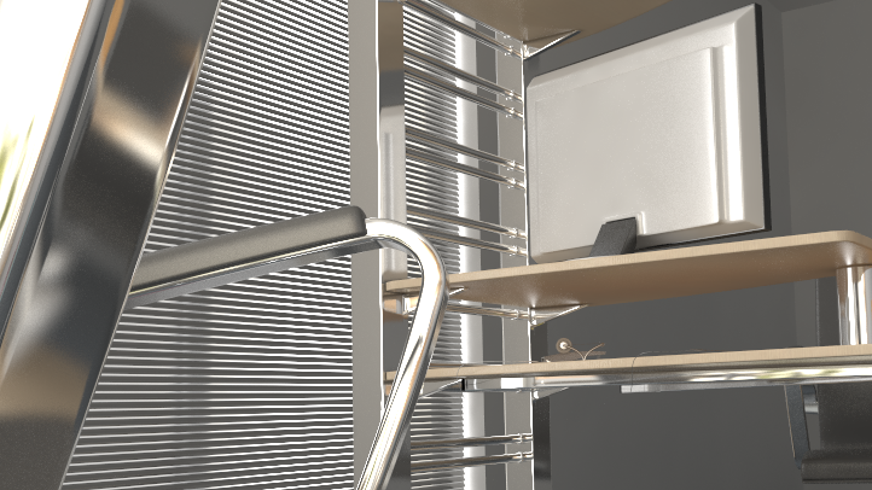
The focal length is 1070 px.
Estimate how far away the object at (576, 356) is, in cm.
221.9
